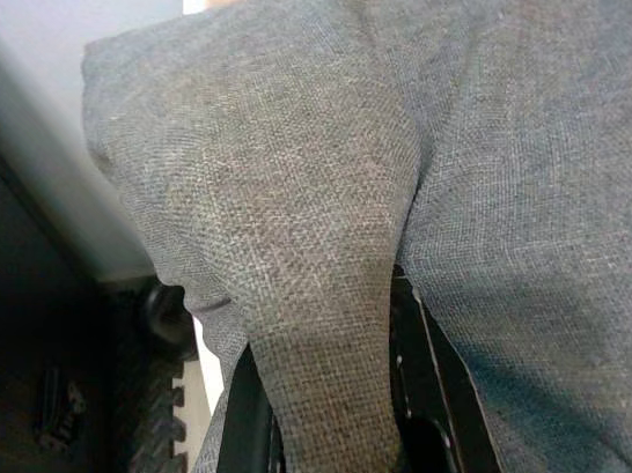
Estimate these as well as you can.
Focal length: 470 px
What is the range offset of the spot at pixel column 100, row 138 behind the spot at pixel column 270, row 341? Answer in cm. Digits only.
4.6
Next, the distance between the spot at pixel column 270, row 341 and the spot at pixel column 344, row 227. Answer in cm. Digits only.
2.0
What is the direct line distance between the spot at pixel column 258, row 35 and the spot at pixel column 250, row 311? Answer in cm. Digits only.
7.5
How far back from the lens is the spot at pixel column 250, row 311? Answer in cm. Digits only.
6.6
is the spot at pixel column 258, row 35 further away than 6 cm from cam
Yes.
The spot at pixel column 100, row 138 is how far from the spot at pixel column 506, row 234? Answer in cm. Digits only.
9.3
